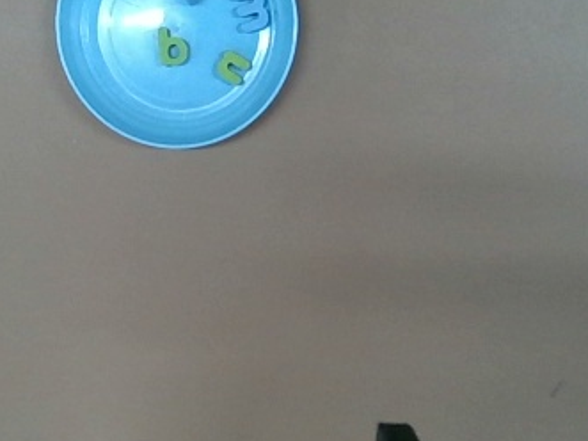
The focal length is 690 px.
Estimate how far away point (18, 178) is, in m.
0.617
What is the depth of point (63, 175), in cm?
61.5
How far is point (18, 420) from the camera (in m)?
0.661
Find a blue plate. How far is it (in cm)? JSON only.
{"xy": [105, 79], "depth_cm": 58.8}
